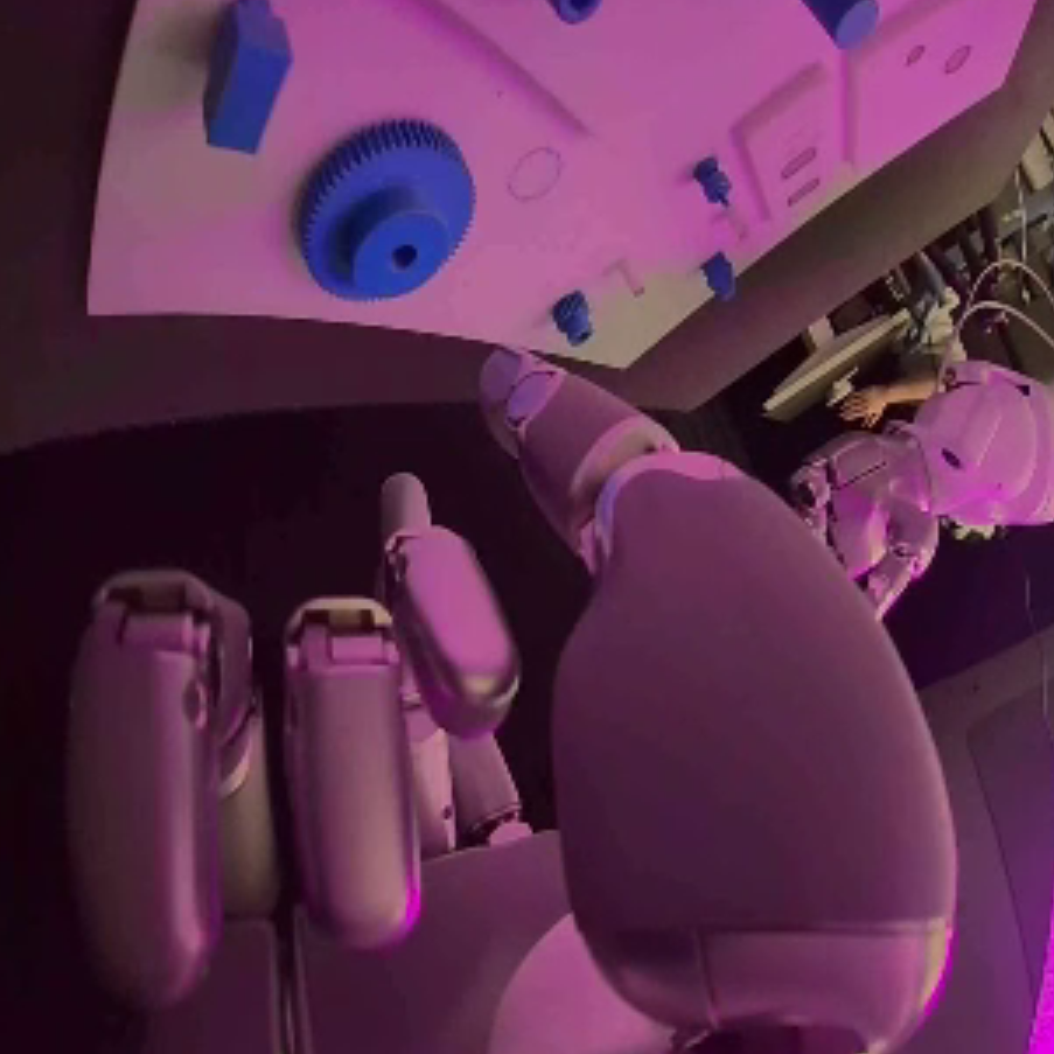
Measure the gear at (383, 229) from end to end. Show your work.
Actual size ≈ 4.9 cm
Endpoints: (383, 124), (383, 299)
Size in the image = 299 − 124 = 175 px
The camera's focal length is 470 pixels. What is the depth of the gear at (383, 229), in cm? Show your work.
Depth = focal length × actual size / size in the image = 470 × 4.9 / 175 = 13.2 cm
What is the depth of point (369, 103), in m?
0.106
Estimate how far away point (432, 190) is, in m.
0.132
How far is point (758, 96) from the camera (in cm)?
16.3
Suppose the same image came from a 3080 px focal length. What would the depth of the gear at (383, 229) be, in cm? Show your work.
Depth = focal length × actual size / size in the image = 3080 × 4.9 / 175 = 86.2 cm
